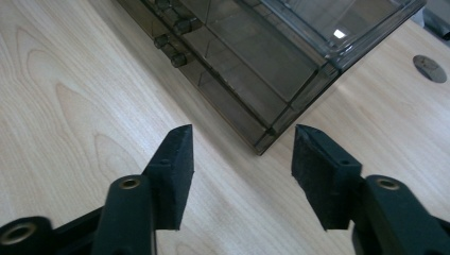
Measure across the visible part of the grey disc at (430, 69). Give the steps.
Actual size: about 4.9 cm
Edge pixels: (416, 55), (443, 82)
Size in pixels = sqrt((443 - 416)^2 + (82 - 55)^2) = 38 px
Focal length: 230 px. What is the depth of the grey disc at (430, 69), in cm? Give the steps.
Distance = focal length * actual size / size in pixels = 230 * 4.9 / 38 = 29.7 cm
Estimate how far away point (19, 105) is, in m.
0.168
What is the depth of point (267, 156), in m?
0.193
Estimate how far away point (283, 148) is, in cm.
20.0
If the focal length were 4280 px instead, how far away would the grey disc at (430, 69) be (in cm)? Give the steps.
Distance = focal length * actual size / size in pixels = 4280 * 4.9 / 38 = 551.9 cm
